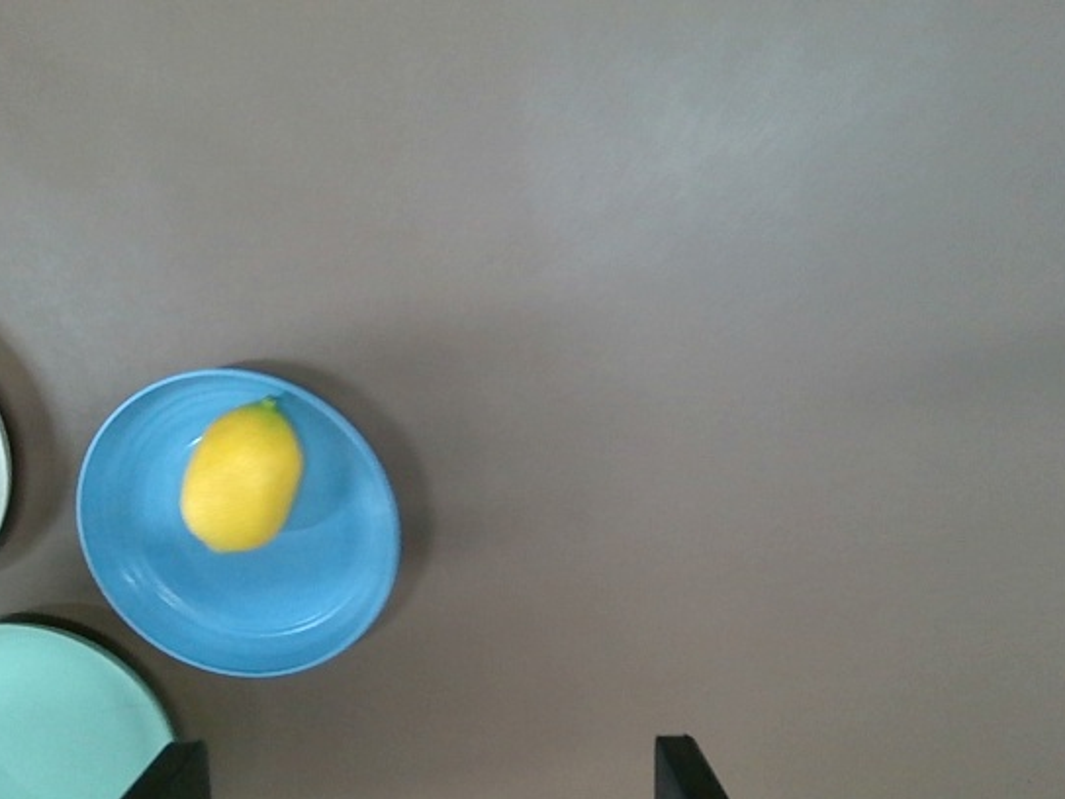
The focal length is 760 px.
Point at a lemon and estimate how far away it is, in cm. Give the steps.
Location: (241, 478)
Endpoints: (212, 549), (275, 402)
Apparent size = √((275 - 212)² + (549 - 402)²) = 160 px
Physical size ≈ 9.2 cm
Distance = focal length · physical size / apparent size = 760 · 9.2 / 160 = 43.7 cm
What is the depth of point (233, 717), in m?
0.53
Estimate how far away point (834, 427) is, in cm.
44.5
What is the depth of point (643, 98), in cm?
40.5
